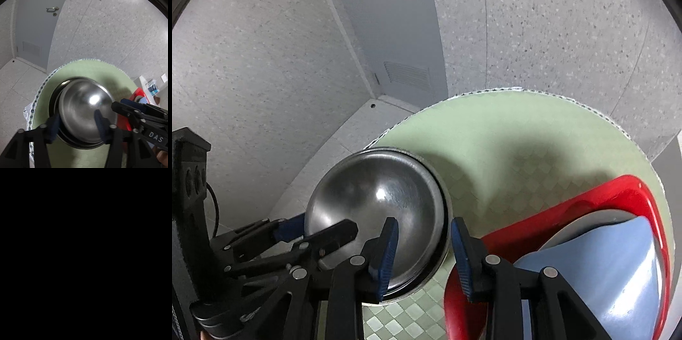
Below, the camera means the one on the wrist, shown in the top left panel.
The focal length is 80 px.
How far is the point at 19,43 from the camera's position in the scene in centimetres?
98.2

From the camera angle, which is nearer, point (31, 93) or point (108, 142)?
point (108, 142)

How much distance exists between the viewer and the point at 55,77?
26.0cm

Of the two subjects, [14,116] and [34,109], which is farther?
[14,116]

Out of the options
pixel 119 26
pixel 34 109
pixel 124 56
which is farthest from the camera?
pixel 124 56

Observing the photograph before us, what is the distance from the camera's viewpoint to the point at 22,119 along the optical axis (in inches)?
28.56

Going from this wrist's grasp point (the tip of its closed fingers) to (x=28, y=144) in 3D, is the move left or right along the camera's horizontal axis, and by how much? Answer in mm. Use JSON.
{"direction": "left", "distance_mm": 45}

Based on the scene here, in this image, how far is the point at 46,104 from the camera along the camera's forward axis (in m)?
0.194

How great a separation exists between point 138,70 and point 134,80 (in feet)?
0.610

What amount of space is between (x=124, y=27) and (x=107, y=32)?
19.4cm

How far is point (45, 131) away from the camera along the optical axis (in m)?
0.066

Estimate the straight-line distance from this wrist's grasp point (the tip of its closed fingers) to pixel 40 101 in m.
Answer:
0.121

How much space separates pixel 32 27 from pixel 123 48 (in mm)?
1233

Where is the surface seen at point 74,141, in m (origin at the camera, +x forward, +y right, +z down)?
(0.109, -0.015, 0.097)

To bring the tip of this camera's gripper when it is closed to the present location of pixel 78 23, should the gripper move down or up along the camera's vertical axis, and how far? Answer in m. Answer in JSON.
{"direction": "up", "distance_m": 0.684}

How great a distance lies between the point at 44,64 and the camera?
1276 mm

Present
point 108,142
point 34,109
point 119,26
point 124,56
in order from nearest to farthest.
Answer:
point 108,142 → point 34,109 → point 119,26 → point 124,56

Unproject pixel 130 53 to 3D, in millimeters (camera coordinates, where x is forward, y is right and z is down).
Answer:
(789, 564, -375)

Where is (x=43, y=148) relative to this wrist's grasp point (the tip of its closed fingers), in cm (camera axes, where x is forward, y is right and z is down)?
(-8.7, -2.0, 0.6)

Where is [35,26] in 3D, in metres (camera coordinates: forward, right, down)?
(0.747, -0.640, -0.821)

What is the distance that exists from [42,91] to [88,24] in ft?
2.659

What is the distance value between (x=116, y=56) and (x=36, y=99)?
0.951 meters

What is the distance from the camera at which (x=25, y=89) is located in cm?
96.8

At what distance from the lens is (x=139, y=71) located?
933mm

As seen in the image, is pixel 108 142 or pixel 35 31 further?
pixel 35 31

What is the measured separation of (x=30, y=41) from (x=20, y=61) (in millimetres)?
488

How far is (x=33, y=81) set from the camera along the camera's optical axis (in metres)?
1.103
